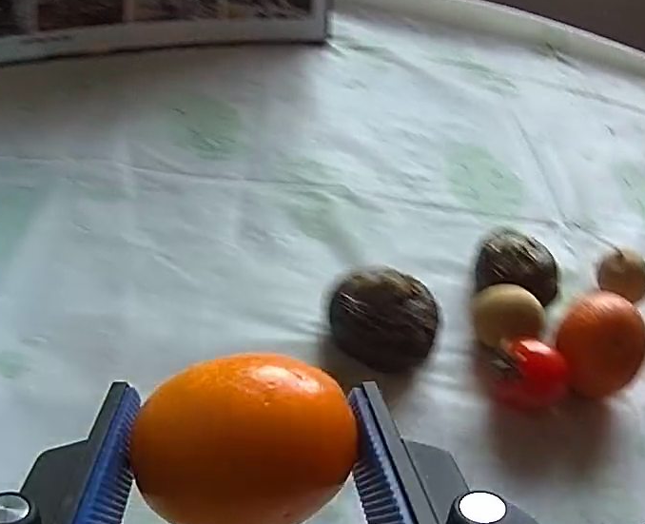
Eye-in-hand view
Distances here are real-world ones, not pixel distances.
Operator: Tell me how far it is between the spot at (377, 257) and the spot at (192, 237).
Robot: 0.079 m
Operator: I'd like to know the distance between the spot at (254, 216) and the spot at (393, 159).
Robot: 0.094 m
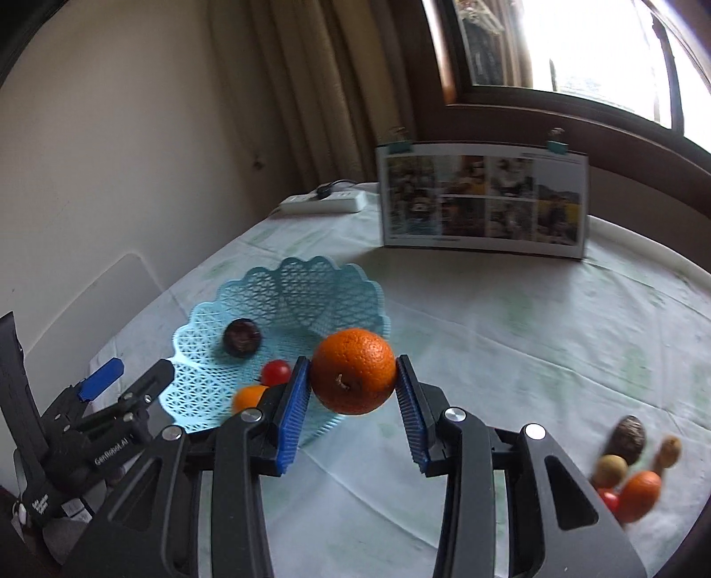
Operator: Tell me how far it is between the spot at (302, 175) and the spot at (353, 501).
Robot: 0.910 m
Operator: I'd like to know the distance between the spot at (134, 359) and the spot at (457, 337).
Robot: 0.435 m
